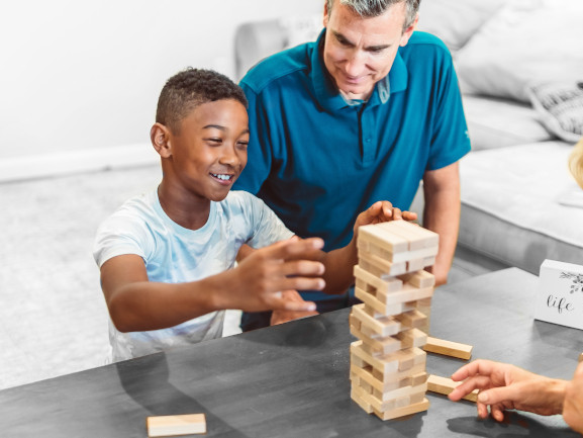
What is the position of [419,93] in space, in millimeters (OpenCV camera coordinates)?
(275, -269, 1624)

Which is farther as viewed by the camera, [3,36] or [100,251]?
[3,36]

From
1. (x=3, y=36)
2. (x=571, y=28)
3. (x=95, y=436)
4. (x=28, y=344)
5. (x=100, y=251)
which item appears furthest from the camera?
(x=3, y=36)

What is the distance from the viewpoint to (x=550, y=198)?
2.14 metres

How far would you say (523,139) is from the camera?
8.65 feet

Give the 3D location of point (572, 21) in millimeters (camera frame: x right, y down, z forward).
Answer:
(1053, -738, 2837)

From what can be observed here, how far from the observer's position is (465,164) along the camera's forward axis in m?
2.38

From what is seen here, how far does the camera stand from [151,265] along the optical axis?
1.32 m

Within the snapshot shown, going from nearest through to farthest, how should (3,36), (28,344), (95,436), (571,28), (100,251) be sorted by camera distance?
1. (95,436)
2. (100,251)
3. (28,344)
4. (571,28)
5. (3,36)

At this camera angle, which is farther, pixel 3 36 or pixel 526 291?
pixel 3 36

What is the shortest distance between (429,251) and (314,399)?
277 mm

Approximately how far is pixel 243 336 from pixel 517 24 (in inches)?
89.2

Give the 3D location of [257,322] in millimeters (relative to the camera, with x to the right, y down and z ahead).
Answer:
(-76, 227, 1670)

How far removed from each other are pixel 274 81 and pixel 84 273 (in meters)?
1.47

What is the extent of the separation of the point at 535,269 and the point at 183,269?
1.09 metres

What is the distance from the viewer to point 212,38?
3949 millimetres

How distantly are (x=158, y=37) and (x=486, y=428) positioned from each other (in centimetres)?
319

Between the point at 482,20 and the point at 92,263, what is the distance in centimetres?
193

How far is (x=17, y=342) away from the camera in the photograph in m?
2.27

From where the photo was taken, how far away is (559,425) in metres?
1.02

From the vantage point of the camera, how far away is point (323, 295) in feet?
5.39

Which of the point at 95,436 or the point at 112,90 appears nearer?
the point at 95,436

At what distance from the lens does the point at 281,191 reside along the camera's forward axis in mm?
1643
